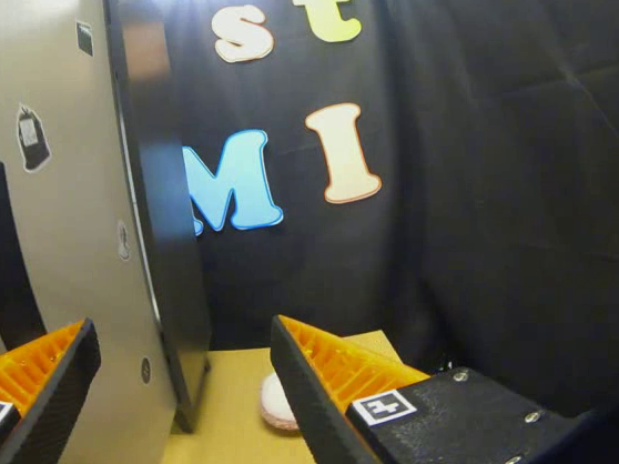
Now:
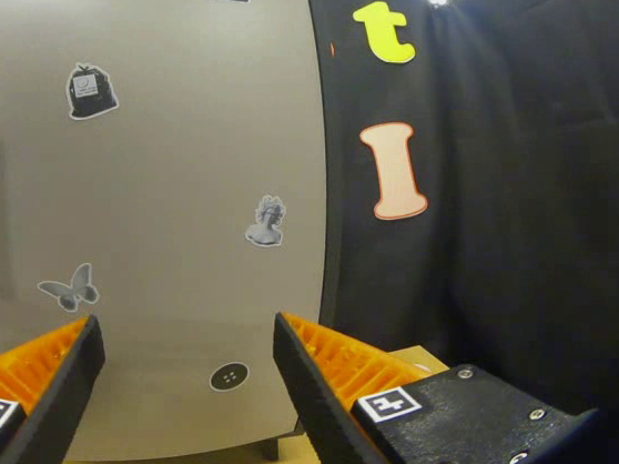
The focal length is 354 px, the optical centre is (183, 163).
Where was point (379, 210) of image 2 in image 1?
[330, 194]
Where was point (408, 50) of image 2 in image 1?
[354, 25]
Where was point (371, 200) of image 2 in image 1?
[320, 185]
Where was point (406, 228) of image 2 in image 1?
[360, 210]
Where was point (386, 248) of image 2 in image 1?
[340, 232]
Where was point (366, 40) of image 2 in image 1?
[308, 23]
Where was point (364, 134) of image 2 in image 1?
[309, 119]
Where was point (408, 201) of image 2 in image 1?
[360, 183]
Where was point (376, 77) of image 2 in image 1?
[319, 59]
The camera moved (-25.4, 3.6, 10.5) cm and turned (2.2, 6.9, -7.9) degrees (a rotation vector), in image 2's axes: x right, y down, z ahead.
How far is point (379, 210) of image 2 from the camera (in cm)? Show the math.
Same point in image 1: (330, 194)
Lens distortion: too large to triangulate
Depth by eye ≈ 82.9 cm
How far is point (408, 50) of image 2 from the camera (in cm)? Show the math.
Same point in image 1: (354, 25)
Lens distortion: too large to triangulate
Depth by eye ≈ 96.0 cm
